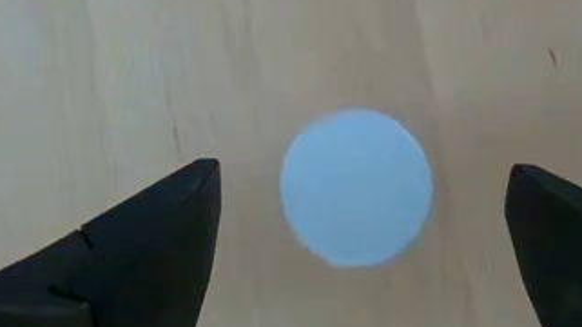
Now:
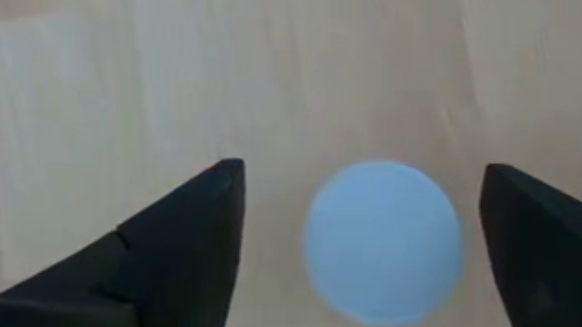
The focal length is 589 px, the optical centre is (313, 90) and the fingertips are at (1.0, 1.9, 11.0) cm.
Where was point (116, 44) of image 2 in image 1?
[69, 23]
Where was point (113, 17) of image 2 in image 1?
out of view
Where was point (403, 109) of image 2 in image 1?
[361, 86]
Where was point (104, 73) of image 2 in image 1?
[57, 53]
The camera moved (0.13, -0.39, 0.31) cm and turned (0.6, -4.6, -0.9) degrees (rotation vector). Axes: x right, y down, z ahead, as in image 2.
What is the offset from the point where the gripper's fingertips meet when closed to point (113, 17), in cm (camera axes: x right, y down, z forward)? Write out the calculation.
Match in image 1: out of view, so can't triangulate
Estimated depth: about 17.3 cm
Right of the camera = (x - centre x) * depth / focal length = (113 - 313) * 17.3 / 589 = -5.9 cm
Down from the camera = (y - centre y) * depth / focal length = (17 - 90) * 17.3 / 589 = -2.1 cm
Offset = (right, down, depth) - fingertips = (-5.9, -2.1, 17.3) - (1.0, 1.9, 11.0) = (-6.9, -4.0, 6.3) cm
Is that point where the fingertips would close? no
